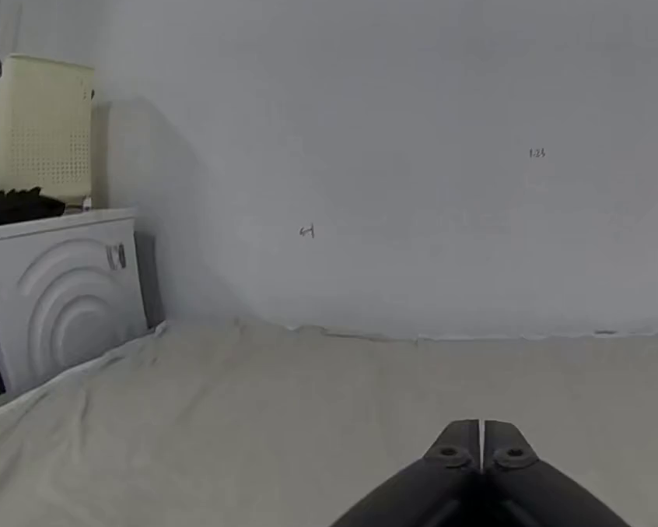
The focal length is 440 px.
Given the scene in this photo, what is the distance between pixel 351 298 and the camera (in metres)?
1.249

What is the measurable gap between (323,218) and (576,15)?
2.854ft

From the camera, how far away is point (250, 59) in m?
1.268

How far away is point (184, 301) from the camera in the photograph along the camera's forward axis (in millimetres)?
1531

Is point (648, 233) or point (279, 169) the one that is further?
point (279, 169)

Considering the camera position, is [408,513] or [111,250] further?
[111,250]

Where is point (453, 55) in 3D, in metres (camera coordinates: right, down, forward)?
(0.291, -0.533, 1.018)

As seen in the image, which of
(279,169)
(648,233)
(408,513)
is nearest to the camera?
(408,513)

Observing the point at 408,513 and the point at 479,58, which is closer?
the point at 408,513

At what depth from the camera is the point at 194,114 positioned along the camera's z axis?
4.560ft

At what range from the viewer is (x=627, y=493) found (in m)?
0.394

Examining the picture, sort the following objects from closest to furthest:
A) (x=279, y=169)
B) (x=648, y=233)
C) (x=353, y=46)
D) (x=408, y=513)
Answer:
(x=408, y=513) → (x=648, y=233) → (x=353, y=46) → (x=279, y=169)

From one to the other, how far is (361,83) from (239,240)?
1.945 ft

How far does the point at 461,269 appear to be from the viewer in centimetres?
110.5

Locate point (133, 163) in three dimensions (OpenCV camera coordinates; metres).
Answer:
(-0.733, -0.334, 1.541)

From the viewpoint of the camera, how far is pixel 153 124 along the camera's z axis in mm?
1475

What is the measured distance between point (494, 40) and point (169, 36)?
1.103m

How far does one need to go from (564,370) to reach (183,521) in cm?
70.1

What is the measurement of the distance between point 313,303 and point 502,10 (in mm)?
960

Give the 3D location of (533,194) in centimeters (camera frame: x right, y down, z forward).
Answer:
(49.7, -17.1, 99.7)

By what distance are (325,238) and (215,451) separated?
0.726 meters

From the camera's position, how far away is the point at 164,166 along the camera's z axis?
1476 mm

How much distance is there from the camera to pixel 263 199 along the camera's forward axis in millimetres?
1320
